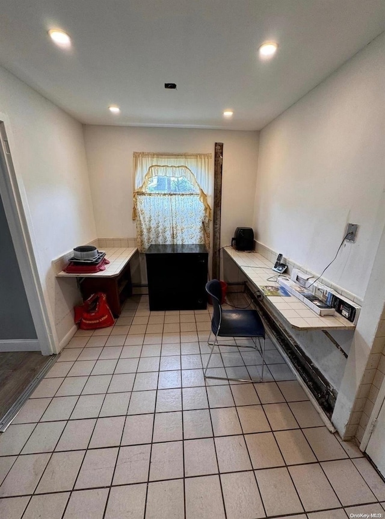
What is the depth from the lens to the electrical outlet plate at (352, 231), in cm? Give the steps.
Opposite edges: (353, 223), (349, 242)
True span across the view ≈ 12.3 cm
Span in pixels = √((353 - 349)² + (242 - 223)²) = 19 px
Focal length ≈ 200 px
Distance = focal length · true span / span in pixels = 200 · 12.3 / 19 = 129.5 cm
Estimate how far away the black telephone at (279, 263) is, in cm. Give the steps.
Opposite edges: (282, 254), (274, 271)
True span across the view ≈ 20.1 cm
Span in pixels = √((282 - 274)² + (271 - 254)²) = 19 px
Distance = focal length · true span / span in pixels = 200 · 20.1 / 19 = 211.6 cm
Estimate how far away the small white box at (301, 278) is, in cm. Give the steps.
Opposite edges: (291, 273), (313, 284)
True span across the view ≈ 21.2 cm
Span in pixels = √((313 - 291)² + (284 - 273)²) = 25 px
Distance = focal length · true span / span in pixels = 200 · 21.2 / 25 = 169.6 cm
